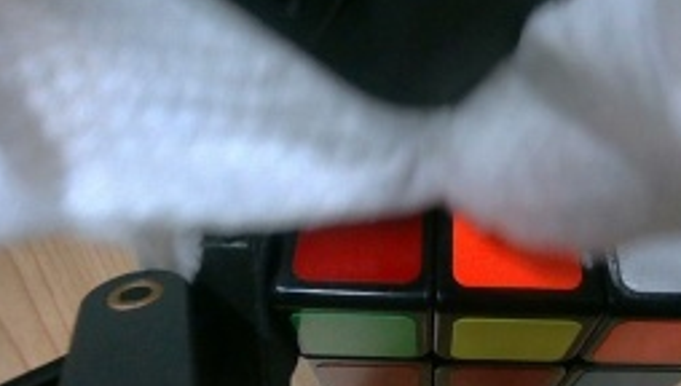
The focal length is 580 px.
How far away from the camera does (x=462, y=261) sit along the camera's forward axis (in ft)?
0.27

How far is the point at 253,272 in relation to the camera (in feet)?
0.28

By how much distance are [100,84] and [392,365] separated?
0.07 meters

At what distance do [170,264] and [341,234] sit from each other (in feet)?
0.08

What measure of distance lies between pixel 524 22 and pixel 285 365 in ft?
0.23

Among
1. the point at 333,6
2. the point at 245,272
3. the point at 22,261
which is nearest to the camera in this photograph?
the point at 333,6

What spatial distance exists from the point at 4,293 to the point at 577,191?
184mm

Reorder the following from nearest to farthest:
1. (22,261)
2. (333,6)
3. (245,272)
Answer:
(333,6)
(245,272)
(22,261)

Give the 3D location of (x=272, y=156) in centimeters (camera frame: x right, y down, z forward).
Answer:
(-0.6, -0.3, 5.2)

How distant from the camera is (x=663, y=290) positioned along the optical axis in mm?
76

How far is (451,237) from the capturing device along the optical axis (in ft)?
0.27

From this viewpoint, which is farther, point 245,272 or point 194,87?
point 245,272

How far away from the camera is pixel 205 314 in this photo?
88 millimetres

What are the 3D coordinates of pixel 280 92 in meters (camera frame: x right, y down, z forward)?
(-0.005, -0.008, 0.049)

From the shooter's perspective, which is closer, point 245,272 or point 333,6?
point 333,6

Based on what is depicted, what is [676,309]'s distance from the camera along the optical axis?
0.07 meters

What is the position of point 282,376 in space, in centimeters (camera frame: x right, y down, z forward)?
(-0.9, 2.9, 9.5)

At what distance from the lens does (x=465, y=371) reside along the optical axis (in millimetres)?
98

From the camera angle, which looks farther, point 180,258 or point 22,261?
point 22,261

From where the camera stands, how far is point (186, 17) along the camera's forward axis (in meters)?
0.05

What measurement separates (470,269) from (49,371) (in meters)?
0.06

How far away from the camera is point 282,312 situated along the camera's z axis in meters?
0.09
